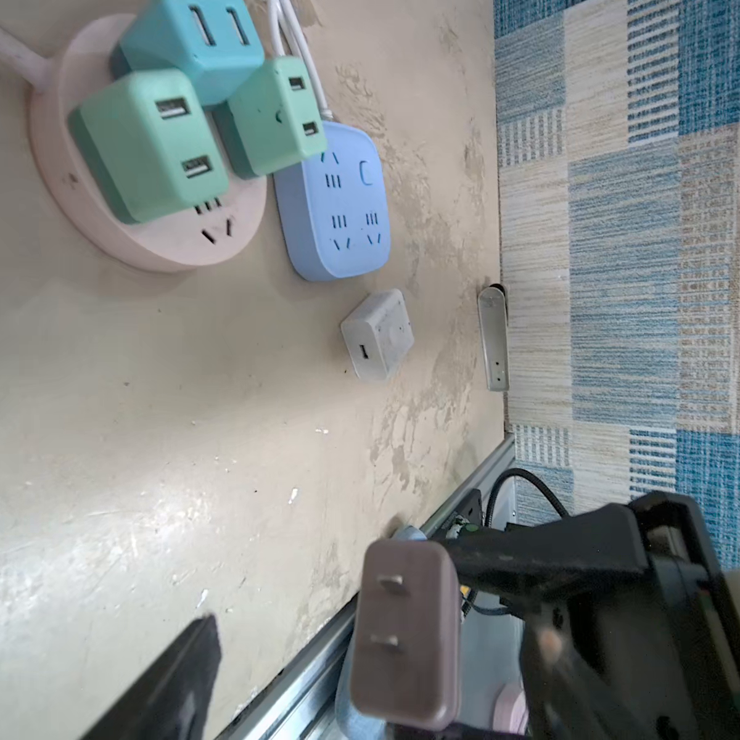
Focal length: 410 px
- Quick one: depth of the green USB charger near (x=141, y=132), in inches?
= 5.4
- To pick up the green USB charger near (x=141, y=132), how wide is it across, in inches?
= 1.9
